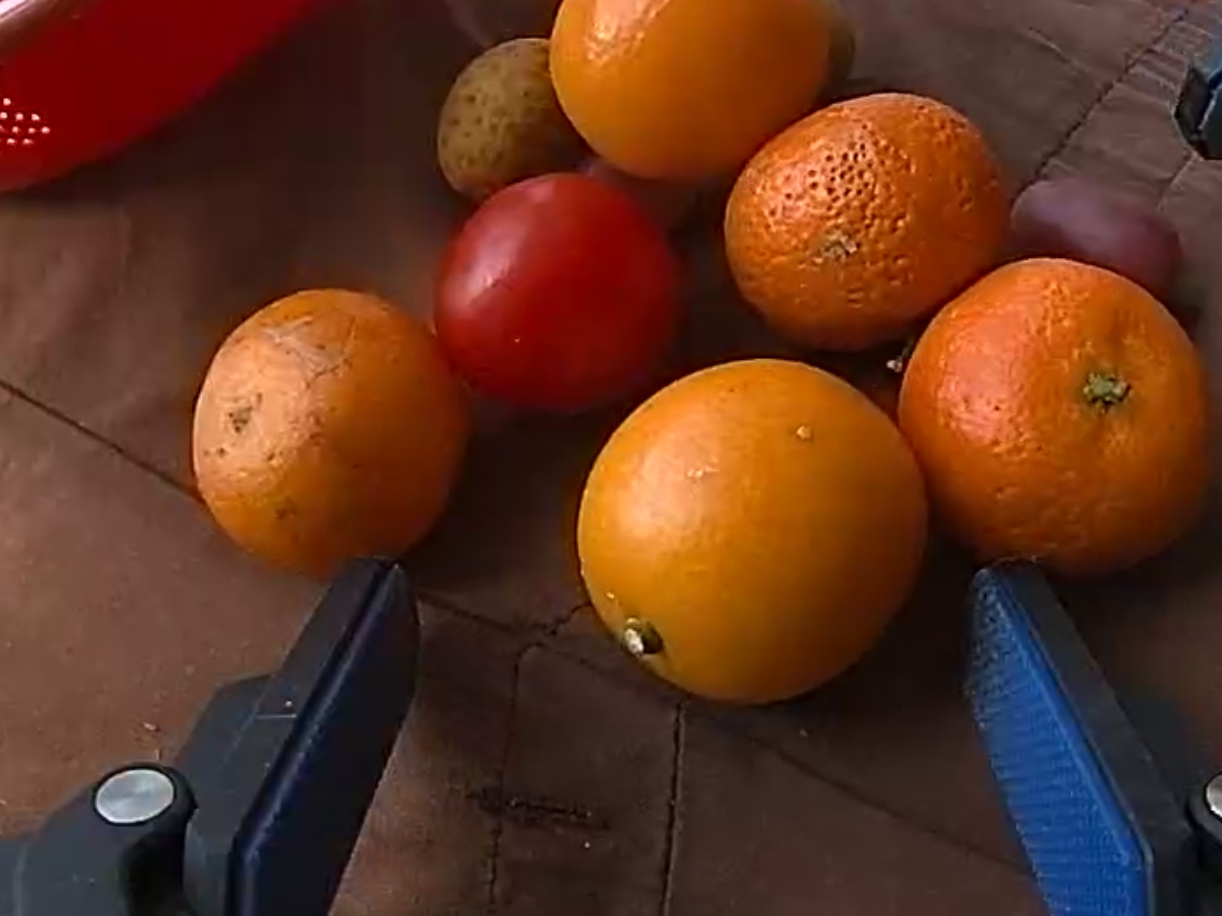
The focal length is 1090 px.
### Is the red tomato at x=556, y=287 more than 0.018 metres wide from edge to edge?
yes

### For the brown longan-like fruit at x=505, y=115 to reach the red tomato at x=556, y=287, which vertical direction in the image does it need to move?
down

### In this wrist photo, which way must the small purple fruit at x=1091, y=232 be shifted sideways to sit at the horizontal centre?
left

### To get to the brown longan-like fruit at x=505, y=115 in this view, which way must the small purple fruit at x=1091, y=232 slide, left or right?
left

